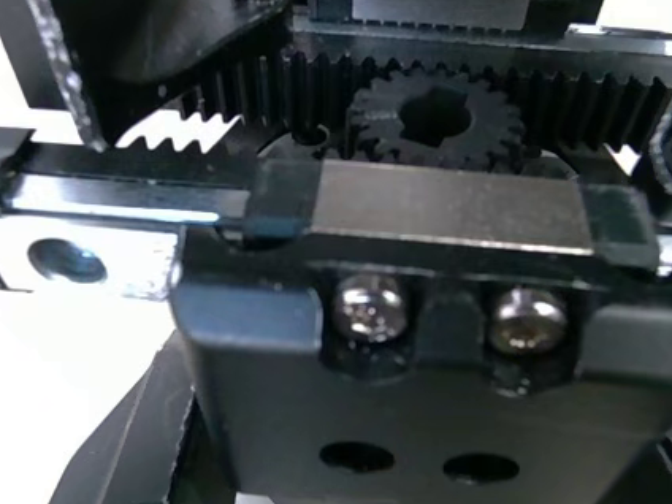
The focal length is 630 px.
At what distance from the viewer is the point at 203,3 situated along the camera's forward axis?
0.221 feet

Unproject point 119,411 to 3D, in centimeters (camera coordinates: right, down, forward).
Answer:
(-2.3, 1.7, 6.7)

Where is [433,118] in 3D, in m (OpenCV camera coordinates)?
(0.010, -0.014, 0.065)

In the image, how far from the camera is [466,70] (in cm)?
7.1

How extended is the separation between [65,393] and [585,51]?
0.101 meters

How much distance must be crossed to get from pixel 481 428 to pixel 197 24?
4.8 cm

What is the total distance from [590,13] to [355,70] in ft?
0.092

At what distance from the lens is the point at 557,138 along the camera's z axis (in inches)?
2.73

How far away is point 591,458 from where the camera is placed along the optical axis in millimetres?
51

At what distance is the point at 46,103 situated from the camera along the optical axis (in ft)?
0.195

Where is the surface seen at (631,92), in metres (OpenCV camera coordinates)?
(0.031, -0.017, 0.066)

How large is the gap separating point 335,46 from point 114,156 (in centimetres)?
2.8

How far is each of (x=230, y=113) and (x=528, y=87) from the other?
0.107ft

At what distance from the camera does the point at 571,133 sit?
69 millimetres

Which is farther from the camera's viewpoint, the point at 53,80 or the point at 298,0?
the point at 298,0

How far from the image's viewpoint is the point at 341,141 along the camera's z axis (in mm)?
70

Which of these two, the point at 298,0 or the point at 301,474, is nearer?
the point at 301,474

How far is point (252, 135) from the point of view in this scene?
0.068 m

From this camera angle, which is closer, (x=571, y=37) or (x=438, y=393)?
(x=438, y=393)

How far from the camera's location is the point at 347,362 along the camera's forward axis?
0.048 meters

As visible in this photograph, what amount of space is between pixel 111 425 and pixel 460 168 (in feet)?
0.145
